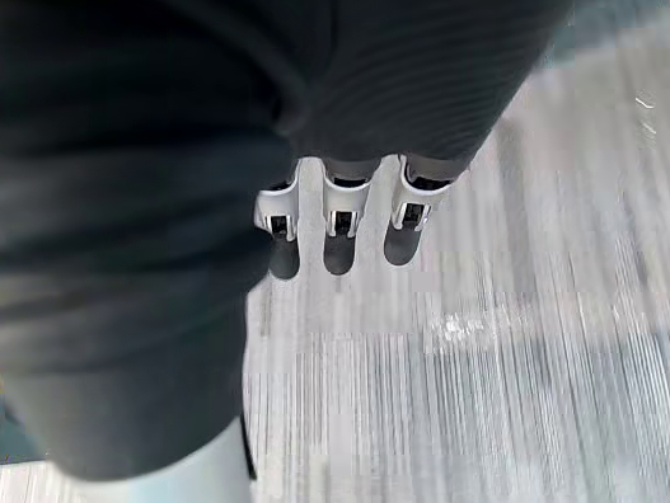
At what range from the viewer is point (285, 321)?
2.708 feet

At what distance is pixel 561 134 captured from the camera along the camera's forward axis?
60.2 cm

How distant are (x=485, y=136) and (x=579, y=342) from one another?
0.521 metres

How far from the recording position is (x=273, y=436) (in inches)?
29.82

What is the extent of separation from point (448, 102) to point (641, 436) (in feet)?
1.816

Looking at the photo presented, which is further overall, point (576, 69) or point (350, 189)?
point (576, 69)

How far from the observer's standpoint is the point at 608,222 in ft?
1.742

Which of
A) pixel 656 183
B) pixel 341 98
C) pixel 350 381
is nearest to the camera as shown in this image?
pixel 341 98

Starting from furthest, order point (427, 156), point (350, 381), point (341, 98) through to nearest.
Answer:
point (350, 381) → point (427, 156) → point (341, 98)

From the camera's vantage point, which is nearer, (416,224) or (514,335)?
(416,224)

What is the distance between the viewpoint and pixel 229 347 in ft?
0.196

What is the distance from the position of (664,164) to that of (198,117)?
0.644m

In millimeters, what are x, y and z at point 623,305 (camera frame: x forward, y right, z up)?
(492, 362, -69)

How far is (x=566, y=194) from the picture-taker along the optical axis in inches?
22.51

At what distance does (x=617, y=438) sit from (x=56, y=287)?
595mm

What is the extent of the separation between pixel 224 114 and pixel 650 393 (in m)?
0.584

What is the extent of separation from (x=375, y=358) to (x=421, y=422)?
13.0 centimetres

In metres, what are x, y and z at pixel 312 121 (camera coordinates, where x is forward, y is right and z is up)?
(0.074, -0.004, 0.024)

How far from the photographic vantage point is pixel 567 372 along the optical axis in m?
0.503

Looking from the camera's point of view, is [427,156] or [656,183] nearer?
[427,156]

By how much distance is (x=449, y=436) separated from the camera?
56.2cm

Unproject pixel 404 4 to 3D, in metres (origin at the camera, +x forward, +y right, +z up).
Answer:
(0.056, 0.009, 0.033)

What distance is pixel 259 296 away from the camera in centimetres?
89.9
